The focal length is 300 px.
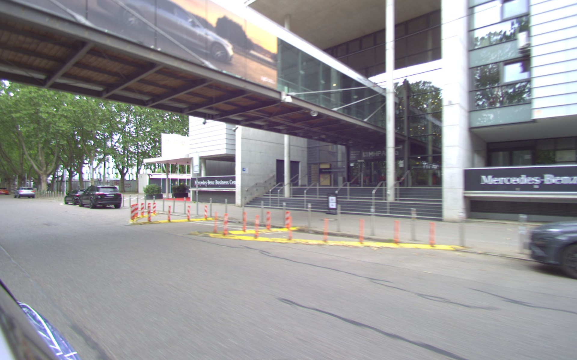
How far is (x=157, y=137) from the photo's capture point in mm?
52687

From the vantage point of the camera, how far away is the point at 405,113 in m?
22.3

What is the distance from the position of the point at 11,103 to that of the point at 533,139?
186 ft

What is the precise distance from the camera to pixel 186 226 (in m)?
12.3

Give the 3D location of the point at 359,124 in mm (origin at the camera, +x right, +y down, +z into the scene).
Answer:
(4159, -2900, 16518)

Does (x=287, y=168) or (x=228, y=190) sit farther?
(x=228, y=190)

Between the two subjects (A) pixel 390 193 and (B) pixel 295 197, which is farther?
(B) pixel 295 197

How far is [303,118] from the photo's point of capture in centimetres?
1579

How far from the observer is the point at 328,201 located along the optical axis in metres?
17.2

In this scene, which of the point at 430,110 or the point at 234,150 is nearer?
the point at 430,110

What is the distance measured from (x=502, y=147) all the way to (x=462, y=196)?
11.7 meters

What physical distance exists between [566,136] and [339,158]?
1499 centimetres

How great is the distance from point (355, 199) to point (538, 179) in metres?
8.90

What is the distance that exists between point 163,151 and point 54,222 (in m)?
38.9

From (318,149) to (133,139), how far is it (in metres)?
38.0

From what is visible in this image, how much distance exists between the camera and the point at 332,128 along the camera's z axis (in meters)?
18.6

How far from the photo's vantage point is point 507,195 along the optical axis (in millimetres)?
12595

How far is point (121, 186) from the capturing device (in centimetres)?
6216

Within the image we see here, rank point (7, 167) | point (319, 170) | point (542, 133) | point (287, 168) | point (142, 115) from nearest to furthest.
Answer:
point (542, 133), point (287, 168), point (319, 170), point (142, 115), point (7, 167)

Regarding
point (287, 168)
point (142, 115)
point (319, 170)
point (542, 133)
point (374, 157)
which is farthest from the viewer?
point (142, 115)

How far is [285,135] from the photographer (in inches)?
853

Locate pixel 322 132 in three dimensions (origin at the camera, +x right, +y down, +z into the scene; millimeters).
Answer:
(2396, -2791, 18505)

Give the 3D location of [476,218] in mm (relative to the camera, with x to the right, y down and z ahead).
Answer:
(9479, 1887, 14759)
